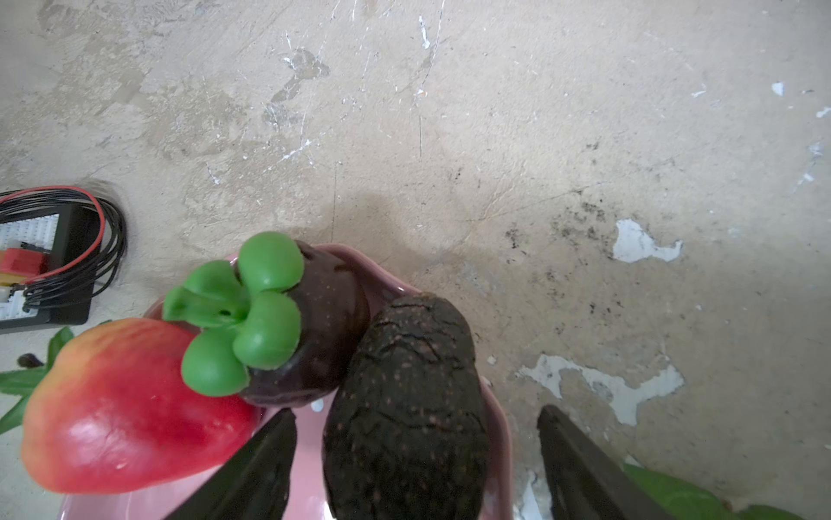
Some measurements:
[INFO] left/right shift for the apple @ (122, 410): left 0.102 meters
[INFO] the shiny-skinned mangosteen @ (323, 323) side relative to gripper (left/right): left
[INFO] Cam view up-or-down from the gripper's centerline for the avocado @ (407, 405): up
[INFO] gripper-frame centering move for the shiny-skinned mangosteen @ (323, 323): left 0.030 meters, then up 0.028 meters
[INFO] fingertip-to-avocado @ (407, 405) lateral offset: left 0.002 meters
